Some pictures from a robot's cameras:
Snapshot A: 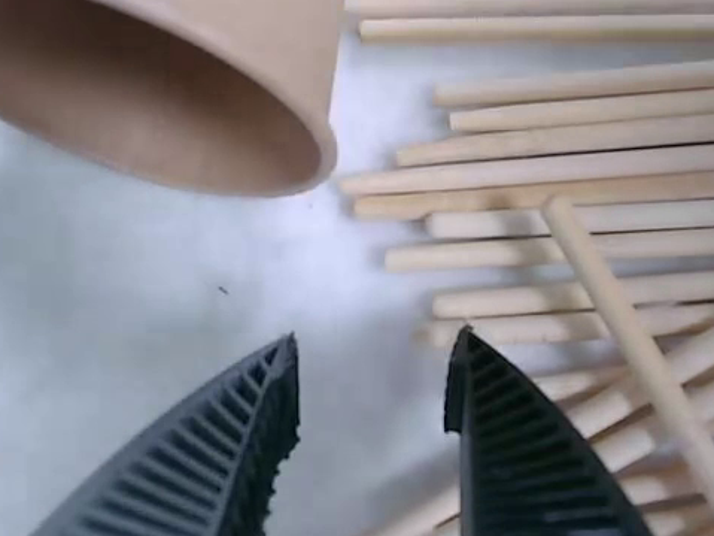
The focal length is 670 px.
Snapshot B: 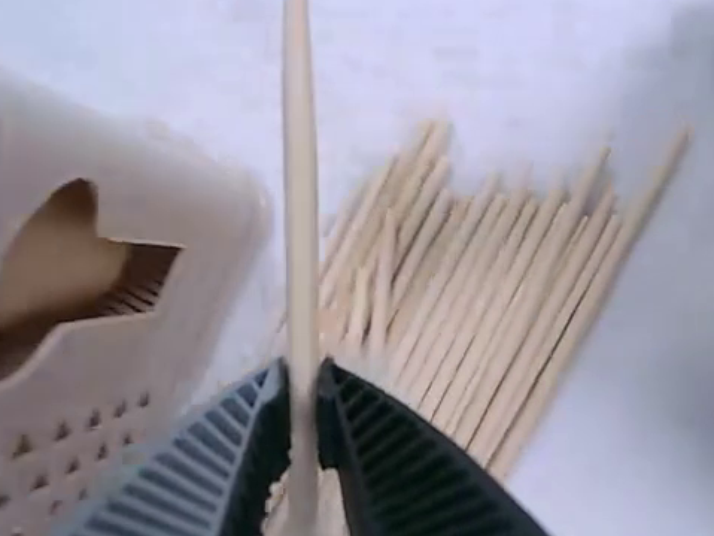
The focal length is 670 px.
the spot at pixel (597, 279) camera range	232 millimetres.
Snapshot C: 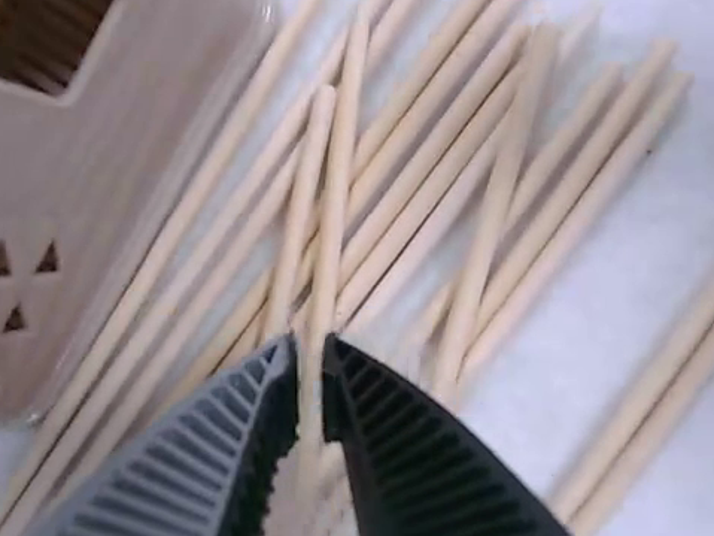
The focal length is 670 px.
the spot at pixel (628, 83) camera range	157 millimetres.
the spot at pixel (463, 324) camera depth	163 millimetres.
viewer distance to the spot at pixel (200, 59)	154 millimetres.
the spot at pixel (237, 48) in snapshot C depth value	167 millimetres.
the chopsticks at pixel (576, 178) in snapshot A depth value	159 millimetres.
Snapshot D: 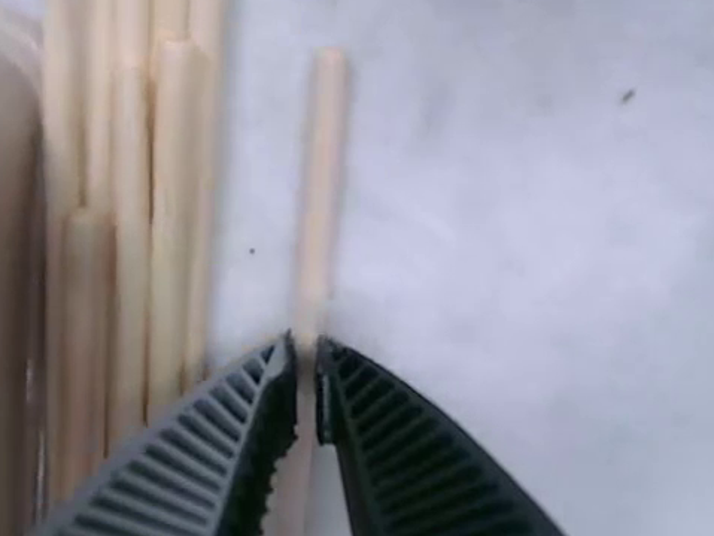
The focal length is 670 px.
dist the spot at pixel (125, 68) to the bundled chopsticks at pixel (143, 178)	19 millimetres.
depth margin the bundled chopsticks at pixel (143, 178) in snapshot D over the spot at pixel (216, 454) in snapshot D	20 millimetres.
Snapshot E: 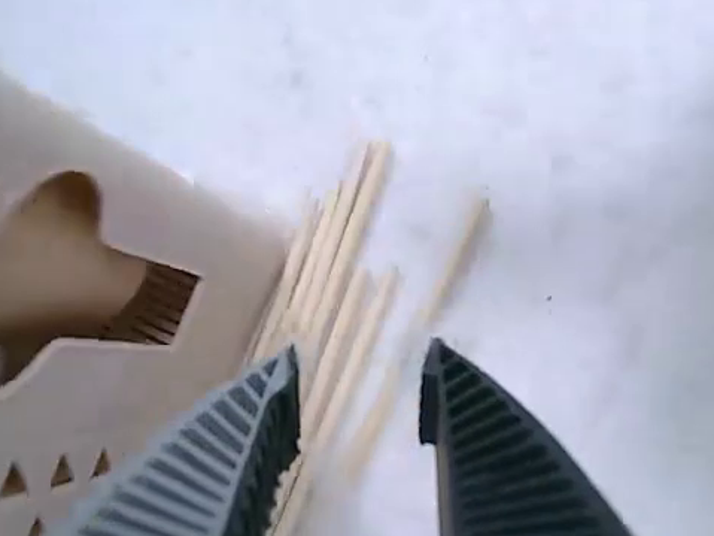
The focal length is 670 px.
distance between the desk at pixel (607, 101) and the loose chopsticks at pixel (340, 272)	112 millimetres.
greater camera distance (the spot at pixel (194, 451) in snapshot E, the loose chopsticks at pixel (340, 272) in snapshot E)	The loose chopsticks at pixel (340, 272) in snapshot E.
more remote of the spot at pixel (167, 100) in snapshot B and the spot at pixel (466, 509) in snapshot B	The spot at pixel (167, 100) in snapshot B.
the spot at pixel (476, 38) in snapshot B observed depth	236 millimetres.
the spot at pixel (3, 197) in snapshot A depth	177 millimetres.
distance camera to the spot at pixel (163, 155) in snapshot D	116 millimetres.
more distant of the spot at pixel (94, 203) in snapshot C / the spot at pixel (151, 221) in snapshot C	The spot at pixel (151, 221) in snapshot C.
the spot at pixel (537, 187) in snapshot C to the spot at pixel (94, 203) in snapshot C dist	102 millimetres.
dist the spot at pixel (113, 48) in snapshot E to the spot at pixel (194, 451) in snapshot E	269 millimetres.
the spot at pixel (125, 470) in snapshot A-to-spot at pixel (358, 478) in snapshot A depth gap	65 millimetres.
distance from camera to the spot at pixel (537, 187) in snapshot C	161 millimetres.
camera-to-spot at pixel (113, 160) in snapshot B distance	158 millimetres.
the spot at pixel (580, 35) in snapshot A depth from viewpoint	161 millimetres.
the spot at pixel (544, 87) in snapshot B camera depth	232 millimetres.
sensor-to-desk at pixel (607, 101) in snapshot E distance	237 millimetres.
